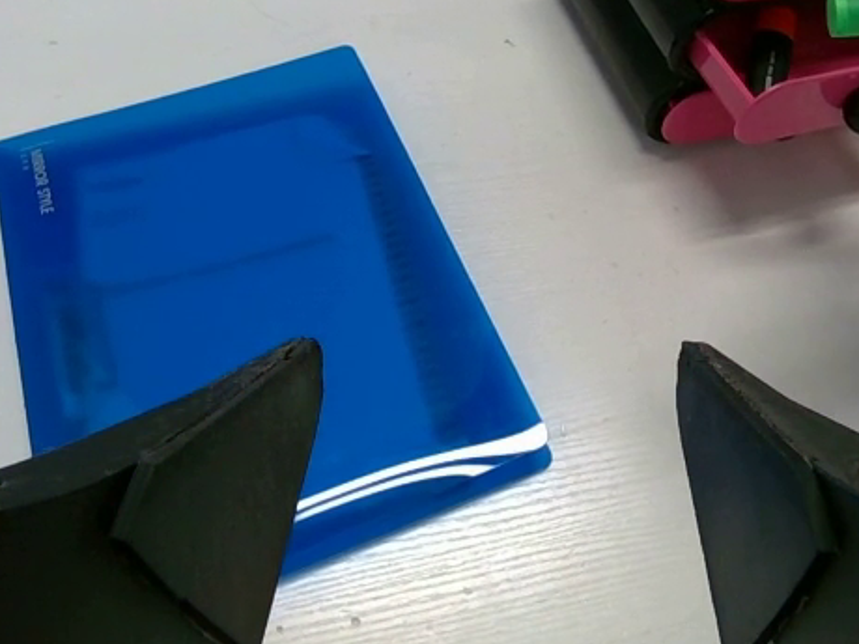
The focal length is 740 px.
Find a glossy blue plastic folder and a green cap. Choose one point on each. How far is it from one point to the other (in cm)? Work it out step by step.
Glossy blue plastic folder: at (210, 224), depth ≈ 43.8 cm
Green cap: at (858, 10), depth ≈ 37.6 cm
Gap in the image plane ≈ 37.6 cm
Depth gap = 43.8 - 37.6 = 6.2 cm
Distance = sqrt(gap in the image plane^2 + depth gap^2) = sqrt(37.6^2 + 6.2^2) = 38.1 cm
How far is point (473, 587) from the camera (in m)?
0.358
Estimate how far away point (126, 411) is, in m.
0.371
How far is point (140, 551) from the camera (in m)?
0.081
